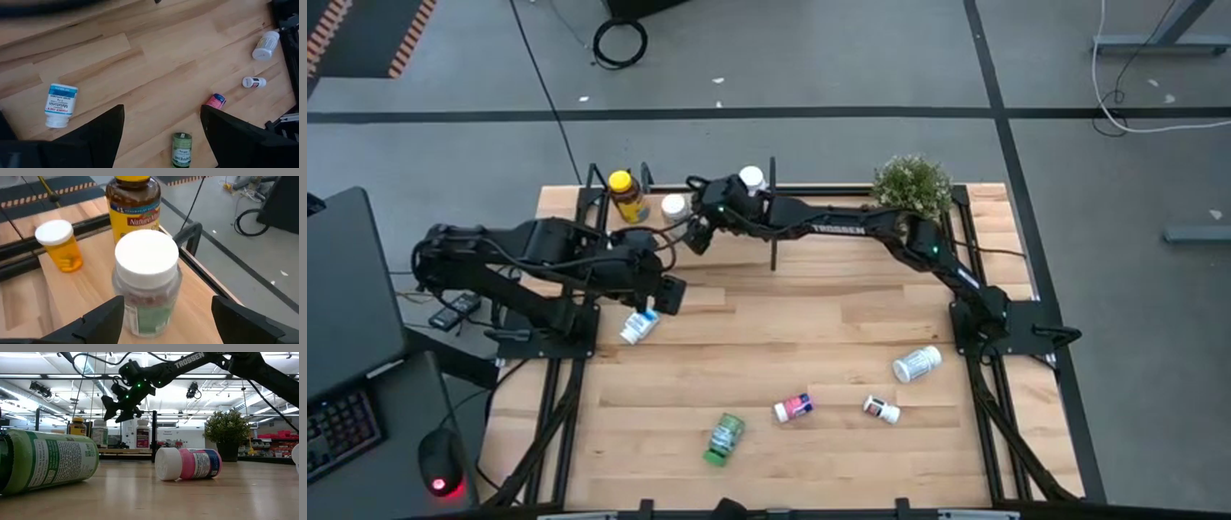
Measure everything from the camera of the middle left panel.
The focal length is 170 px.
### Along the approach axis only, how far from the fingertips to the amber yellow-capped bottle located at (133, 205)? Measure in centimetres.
12.5 centimetres forward.

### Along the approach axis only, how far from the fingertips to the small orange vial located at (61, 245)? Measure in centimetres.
12.3 centimetres forward.

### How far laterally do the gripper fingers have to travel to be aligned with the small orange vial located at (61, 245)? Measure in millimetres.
Around 130 millimetres left.

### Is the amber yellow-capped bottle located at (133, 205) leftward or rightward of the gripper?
Left, no doubt.

